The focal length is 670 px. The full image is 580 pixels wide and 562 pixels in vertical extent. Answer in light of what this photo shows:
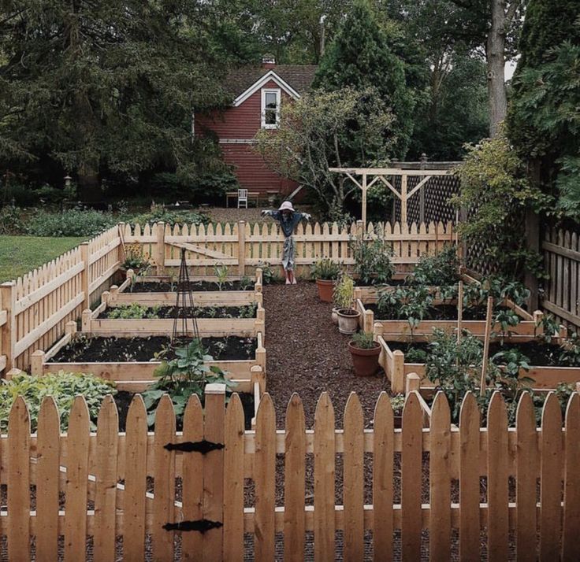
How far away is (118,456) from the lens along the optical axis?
128 inches

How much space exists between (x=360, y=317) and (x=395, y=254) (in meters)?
4.62

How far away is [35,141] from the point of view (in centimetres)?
2278

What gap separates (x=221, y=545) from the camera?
10.6 ft

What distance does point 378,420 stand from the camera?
128 inches

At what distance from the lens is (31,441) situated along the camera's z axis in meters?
3.28

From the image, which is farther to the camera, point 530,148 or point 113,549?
point 530,148

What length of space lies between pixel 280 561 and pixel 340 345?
5.06 m

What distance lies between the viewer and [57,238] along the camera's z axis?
699 inches

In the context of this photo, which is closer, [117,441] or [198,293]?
[117,441]

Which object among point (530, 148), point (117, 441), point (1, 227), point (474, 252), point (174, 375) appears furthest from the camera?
point (1, 227)

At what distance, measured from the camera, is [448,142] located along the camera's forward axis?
3181cm

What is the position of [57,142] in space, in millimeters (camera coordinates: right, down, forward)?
(-7923, -4733, 22922)

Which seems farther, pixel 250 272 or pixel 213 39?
pixel 213 39

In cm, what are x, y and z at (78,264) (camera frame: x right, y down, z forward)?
(-270, -21, 861)

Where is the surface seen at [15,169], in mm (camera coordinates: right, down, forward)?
(-10969, -4454, 26906)

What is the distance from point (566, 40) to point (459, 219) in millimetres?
5436

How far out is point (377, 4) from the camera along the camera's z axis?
3291 cm

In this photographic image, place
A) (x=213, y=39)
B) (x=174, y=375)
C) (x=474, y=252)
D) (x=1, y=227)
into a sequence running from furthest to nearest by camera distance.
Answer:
1. (x=213, y=39)
2. (x=1, y=227)
3. (x=474, y=252)
4. (x=174, y=375)

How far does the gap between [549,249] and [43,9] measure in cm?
1935

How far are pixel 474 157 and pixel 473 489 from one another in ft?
25.4

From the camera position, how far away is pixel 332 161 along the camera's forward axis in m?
21.5

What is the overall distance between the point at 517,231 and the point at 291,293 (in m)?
4.19
